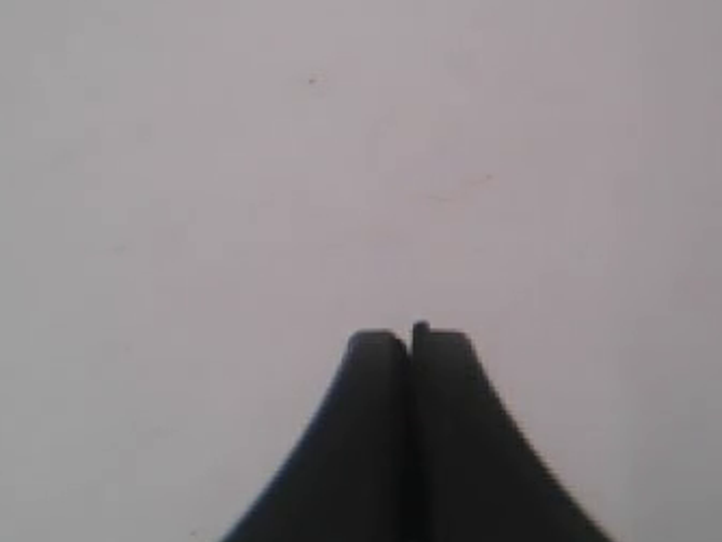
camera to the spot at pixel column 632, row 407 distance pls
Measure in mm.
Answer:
241 mm
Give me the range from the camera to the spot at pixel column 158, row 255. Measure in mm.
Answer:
274 mm
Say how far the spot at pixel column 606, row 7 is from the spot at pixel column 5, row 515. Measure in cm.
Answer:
20.8 cm
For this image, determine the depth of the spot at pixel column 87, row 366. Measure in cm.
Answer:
25.9 cm
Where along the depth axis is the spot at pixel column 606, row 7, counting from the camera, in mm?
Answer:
308 mm
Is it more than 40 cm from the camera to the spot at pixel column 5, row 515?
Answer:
no
